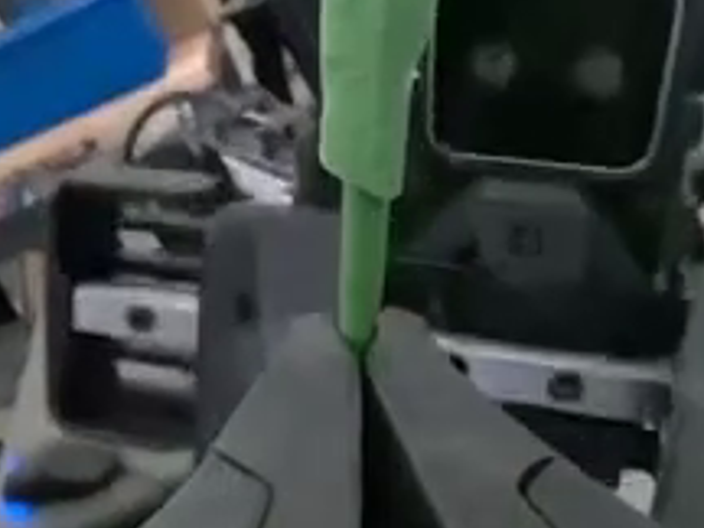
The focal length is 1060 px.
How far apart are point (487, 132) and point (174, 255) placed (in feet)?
0.207

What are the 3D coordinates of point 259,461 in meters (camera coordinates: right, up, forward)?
(-0.007, -0.013, 0.073)

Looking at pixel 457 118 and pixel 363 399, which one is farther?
pixel 457 118

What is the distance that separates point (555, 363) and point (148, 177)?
0.083 m

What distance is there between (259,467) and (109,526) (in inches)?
33.78

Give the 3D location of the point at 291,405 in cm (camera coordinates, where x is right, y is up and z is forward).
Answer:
(-0.5, -1.1, 8.3)

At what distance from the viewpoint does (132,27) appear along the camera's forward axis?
2.083m

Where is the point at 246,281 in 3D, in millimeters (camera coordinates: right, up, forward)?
(-19, -3, 184)

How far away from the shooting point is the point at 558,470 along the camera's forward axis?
74mm

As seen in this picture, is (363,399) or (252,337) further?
(252,337)

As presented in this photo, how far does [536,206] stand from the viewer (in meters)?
0.189

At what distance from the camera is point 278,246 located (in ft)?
0.590

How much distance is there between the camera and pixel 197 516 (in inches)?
2.59

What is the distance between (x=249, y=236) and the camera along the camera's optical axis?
18.3 cm

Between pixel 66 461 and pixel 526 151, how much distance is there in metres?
0.805

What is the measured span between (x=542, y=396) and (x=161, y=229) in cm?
7.6

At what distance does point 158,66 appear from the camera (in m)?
2.124

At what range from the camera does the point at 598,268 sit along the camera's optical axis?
0.189 meters

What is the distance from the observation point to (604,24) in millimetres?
180

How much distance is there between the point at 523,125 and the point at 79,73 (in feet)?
6.639
